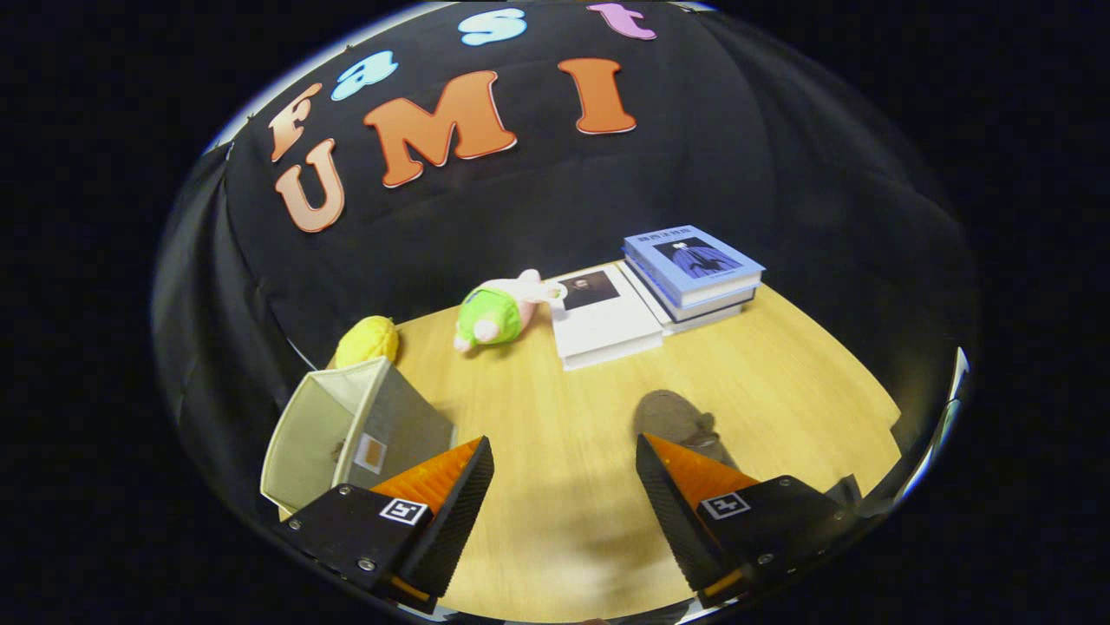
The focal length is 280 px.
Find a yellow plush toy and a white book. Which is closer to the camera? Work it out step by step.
Yellow plush toy: pixel (368, 341), depth ≈ 49.2 cm
White book: pixel (607, 328), depth ≈ 43.4 cm
Depths: 43.4 < 49.2
Closer to the camera: white book
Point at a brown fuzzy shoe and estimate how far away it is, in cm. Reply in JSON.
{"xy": [669, 417], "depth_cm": 26.1}
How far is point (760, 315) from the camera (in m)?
0.426
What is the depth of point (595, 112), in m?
0.508
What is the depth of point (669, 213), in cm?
70.2
